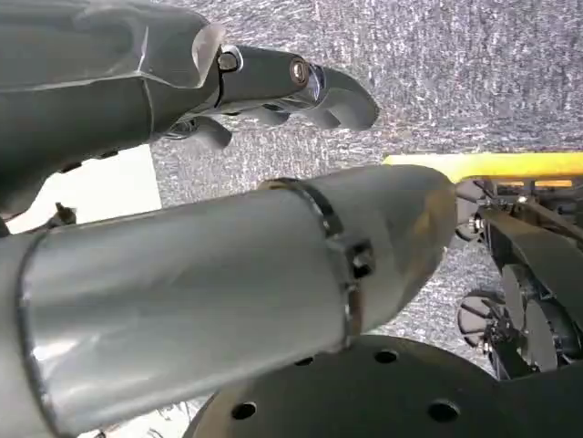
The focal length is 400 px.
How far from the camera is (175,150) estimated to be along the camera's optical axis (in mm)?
902

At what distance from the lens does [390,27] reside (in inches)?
21.35

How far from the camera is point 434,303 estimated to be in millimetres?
617

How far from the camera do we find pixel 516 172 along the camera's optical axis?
49.2 cm

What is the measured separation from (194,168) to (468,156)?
572 mm

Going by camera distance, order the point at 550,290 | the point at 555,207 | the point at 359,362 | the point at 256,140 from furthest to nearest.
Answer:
the point at 256,140, the point at 555,207, the point at 550,290, the point at 359,362

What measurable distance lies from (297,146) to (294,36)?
6.94 inches

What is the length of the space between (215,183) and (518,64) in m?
0.582

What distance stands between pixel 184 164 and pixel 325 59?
0.432 metres

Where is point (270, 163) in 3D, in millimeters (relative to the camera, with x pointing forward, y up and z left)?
(740, 103, 41)

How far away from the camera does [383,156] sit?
59.3 centimetres

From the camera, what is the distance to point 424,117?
1.781 ft

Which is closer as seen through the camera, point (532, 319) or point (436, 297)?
point (532, 319)

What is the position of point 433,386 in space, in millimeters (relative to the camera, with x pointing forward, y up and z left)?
(129, -54, -45)

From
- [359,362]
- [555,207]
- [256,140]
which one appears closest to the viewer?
[359,362]

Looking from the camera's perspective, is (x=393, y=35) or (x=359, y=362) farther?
(x=393, y=35)

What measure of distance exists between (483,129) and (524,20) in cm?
12.2

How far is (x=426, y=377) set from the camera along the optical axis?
13.2cm

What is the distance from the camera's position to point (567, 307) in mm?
245

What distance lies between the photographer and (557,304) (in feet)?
0.838

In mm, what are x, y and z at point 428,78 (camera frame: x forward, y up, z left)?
(527, 185, -179)

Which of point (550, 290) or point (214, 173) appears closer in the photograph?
point (550, 290)
